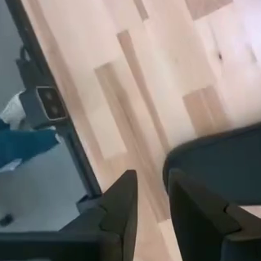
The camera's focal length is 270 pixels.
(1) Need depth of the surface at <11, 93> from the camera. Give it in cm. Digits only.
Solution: 132.8
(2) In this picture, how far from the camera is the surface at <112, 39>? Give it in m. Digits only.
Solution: 0.324
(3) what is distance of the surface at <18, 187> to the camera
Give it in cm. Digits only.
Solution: 135.7
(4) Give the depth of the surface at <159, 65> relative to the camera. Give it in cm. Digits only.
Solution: 31.6
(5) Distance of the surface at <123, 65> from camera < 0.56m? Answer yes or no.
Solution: yes
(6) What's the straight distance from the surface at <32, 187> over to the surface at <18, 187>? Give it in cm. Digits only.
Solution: 8.2
